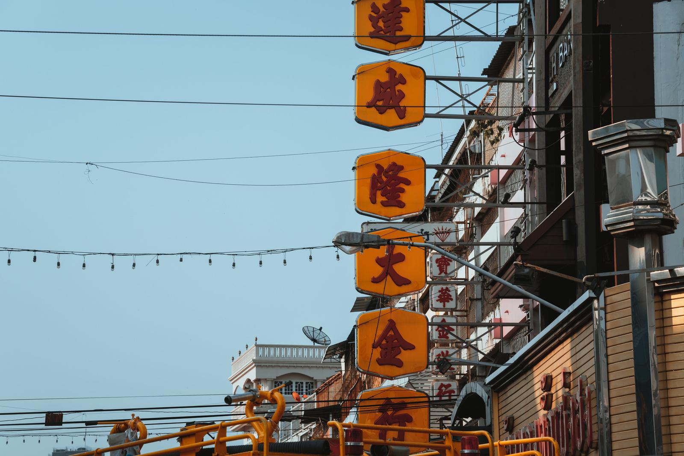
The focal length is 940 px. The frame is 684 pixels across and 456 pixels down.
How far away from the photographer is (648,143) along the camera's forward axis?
13.3m

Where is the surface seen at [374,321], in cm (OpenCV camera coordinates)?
(102, 294, 2959)

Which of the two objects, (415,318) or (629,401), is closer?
(629,401)

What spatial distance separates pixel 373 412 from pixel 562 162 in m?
9.67

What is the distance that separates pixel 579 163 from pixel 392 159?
8.87 m

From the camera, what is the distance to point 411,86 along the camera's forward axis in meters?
29.6

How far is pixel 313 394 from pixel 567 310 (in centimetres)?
4668

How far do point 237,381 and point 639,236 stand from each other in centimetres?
6566

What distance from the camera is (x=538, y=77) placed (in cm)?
2658

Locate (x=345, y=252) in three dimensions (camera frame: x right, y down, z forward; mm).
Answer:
(96, 640, 24906)

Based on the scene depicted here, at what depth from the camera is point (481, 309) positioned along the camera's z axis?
1457 inches

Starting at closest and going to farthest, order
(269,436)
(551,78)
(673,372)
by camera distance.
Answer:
(269,436) → (673,372) → (551,78)

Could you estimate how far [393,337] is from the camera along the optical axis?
2953 cm

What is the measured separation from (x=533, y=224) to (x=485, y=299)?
11218 millimetres

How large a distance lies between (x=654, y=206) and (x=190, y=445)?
23.1 ft

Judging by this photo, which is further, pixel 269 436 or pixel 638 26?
pixel 638 26

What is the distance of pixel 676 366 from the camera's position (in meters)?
12.4

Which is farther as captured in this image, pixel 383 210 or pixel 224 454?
pixel 383 210

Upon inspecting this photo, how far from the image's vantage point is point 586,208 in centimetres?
2156

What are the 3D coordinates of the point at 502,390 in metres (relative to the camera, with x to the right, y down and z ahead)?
(3.50, 3.53, 20.47)

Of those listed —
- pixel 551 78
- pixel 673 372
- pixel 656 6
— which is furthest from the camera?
pixel 551 78

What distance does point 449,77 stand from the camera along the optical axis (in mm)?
30234

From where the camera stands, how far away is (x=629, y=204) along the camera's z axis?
13.2 meters
